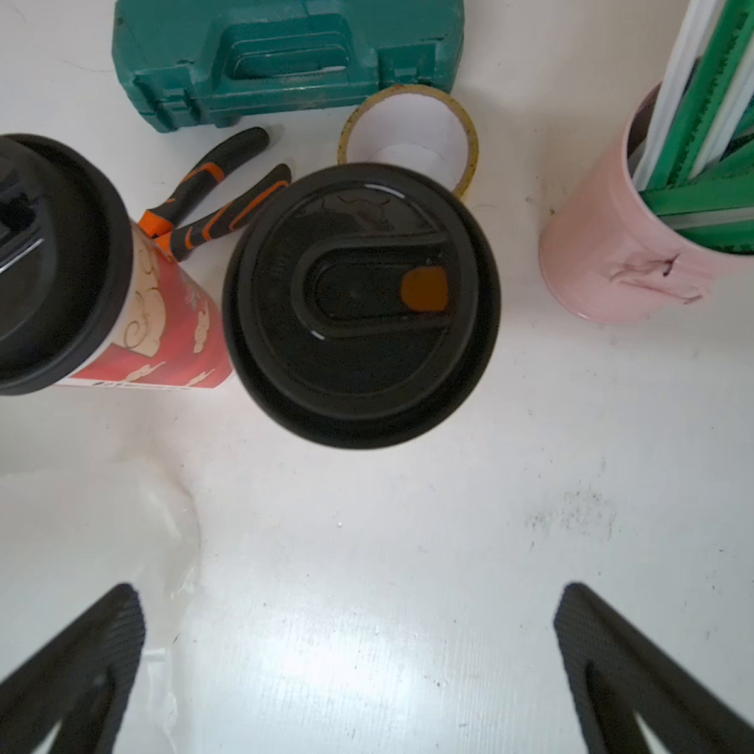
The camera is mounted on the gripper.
Prompt: how far is the green straw seen at column 685, row 142 off the gripper line vertically in the hand cam
[A] up by 3.5 inches
[B] down by 3.5 inches
Response: [A]

Prompt: Say how far the tool tip is from the black lid seen at column 363, row 281.
[A] 5.1 inches
[B] 3.2 inches
Response: [B]

Prompt: Please say if the green straw seen at column 685, row 142 is on the left or right of the tool.
[A] right
[B] left
Response: [A]

Prompt: Along the approach direction, how far must the gripper still advance to reach the green straw seen at column 685, row 142?
[A] 6.7 inches
[B] 13.6 inches
Response: [A]

